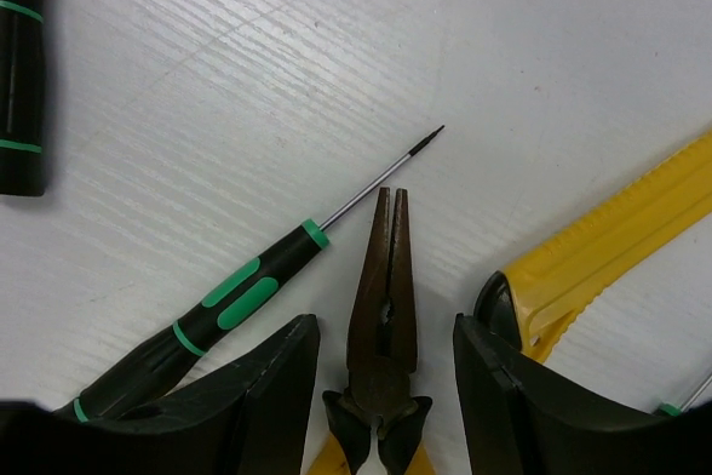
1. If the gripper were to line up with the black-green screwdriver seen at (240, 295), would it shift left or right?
left
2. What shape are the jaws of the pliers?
Long, narrow and tapered
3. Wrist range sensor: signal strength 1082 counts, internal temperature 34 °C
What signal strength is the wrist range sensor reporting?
1082 counts
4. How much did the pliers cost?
Can't tell the price from a photo
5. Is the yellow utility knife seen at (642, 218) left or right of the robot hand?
right
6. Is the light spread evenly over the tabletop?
No, there is a brighter glare near the top and the edges look dimmer.
